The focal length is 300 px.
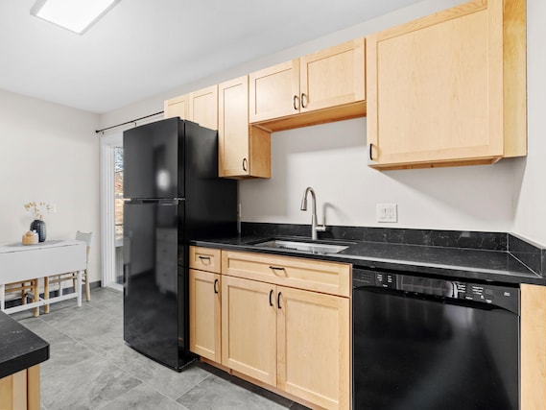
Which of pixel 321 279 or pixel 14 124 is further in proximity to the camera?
pixel 14 124

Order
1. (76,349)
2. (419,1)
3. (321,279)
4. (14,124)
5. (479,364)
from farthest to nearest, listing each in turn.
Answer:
1. (14,124)
2. (76,349)
3. (419,1)
4. (321,279)
5. (479,364)

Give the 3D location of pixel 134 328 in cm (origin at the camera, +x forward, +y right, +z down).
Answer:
(239, -112, 100)

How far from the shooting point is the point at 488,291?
4.10 ft

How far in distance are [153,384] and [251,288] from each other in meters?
0.93

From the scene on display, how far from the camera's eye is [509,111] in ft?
4.86

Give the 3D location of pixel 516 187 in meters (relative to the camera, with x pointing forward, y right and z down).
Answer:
(1.67, 1.29, -0.09)

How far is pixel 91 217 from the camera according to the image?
407 cm

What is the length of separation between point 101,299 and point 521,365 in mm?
3985

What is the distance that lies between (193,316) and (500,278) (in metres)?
1.82

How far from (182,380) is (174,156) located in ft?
5.01

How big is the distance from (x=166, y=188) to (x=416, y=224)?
1.71 meters

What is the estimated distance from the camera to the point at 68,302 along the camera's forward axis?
352 cm

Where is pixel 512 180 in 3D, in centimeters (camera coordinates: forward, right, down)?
(175, 133, -14)

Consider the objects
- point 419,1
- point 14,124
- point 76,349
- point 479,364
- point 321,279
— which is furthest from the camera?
point 14,124

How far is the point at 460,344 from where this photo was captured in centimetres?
131

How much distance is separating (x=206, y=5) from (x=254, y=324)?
2.05 meters

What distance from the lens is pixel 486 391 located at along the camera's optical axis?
1.27 m

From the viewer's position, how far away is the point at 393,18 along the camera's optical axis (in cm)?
208

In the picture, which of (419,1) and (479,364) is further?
(419,1)

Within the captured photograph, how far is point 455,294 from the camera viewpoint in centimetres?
131

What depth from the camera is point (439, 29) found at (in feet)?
5.24

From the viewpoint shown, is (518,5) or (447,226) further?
(447,226)
